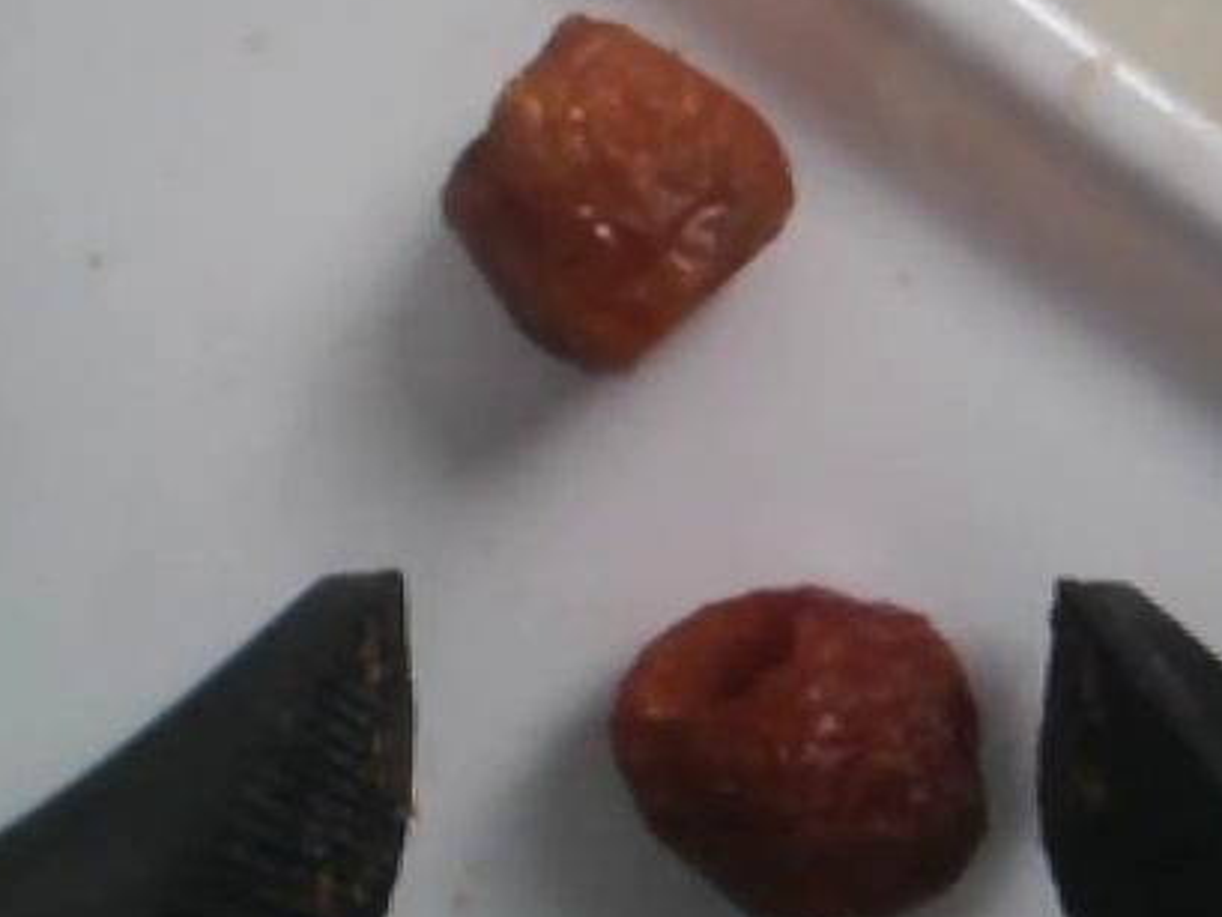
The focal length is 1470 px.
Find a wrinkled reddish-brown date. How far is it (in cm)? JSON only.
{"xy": [799, 724], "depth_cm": 10.8}
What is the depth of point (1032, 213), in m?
0.12
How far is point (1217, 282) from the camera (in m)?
0.12
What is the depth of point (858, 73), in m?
0.12
